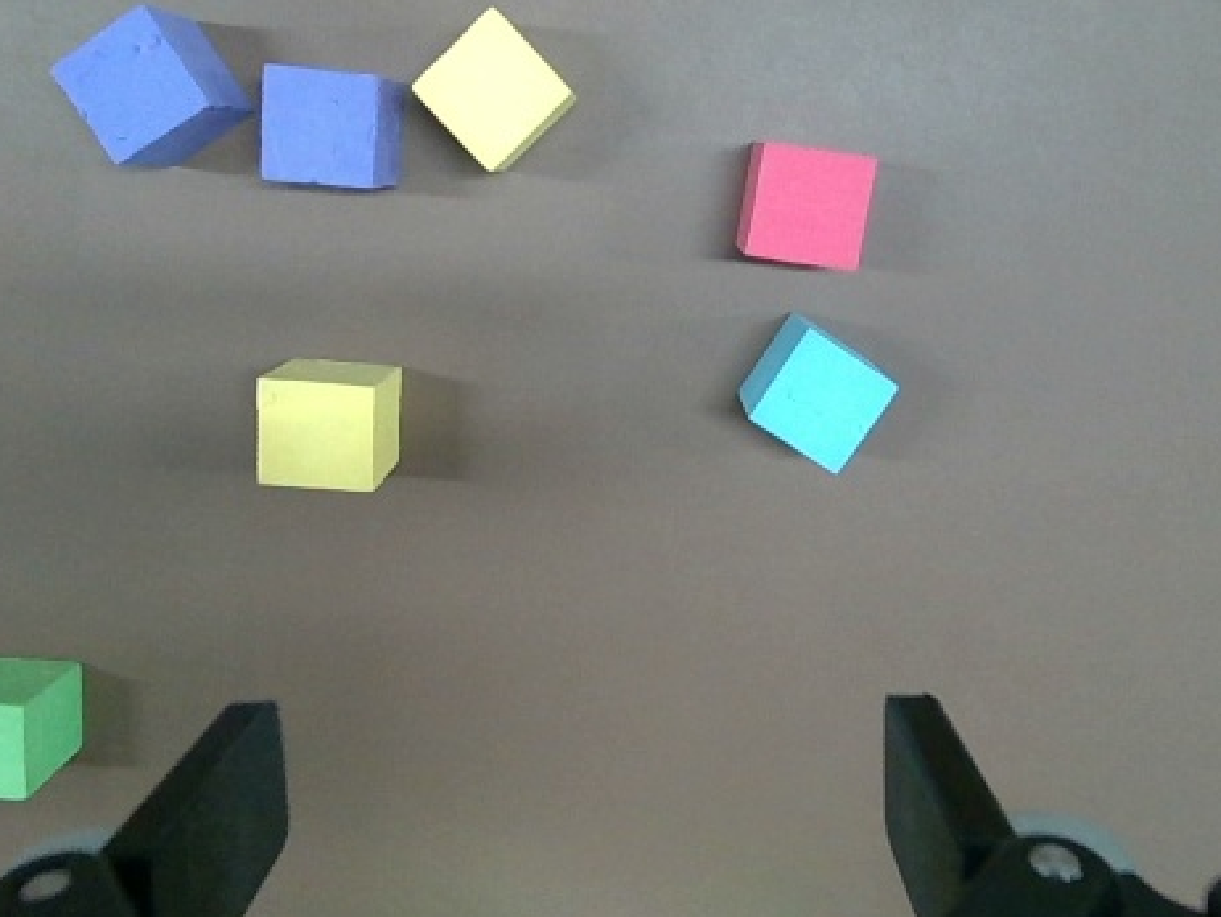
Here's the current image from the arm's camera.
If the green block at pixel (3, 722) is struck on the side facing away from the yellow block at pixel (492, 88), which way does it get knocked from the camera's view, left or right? right
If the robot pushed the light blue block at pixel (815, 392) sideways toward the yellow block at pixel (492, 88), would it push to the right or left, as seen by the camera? left
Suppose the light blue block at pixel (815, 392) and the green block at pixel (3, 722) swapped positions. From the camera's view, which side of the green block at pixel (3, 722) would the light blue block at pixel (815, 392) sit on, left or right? left
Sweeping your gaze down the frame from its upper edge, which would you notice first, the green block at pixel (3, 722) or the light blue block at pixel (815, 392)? the light blue block
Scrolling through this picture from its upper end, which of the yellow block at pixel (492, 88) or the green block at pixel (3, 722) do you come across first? the yellow block
